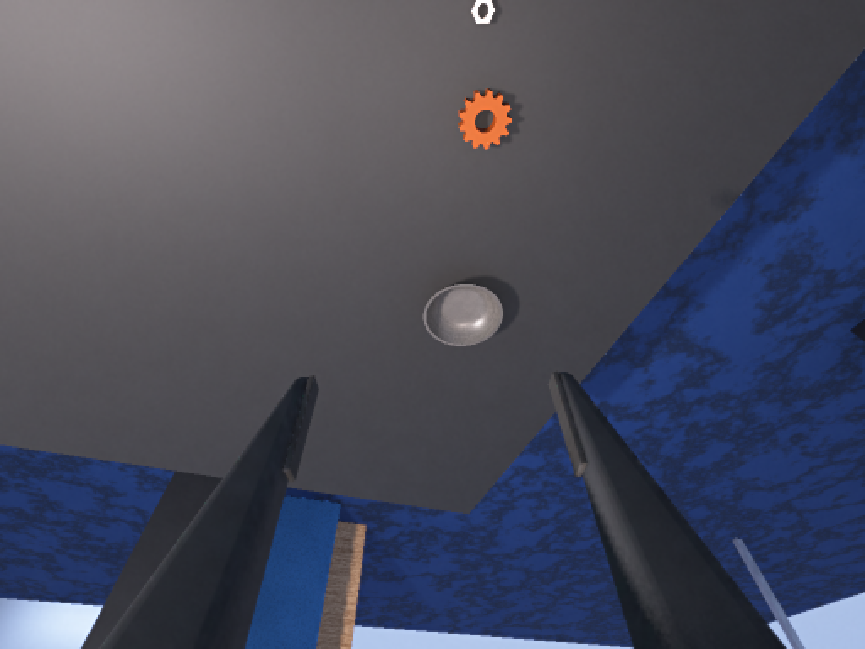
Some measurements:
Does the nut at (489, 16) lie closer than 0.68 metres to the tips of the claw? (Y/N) Y
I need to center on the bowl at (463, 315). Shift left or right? right
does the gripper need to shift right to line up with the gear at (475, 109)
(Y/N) Y
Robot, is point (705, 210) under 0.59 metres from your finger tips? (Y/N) Y
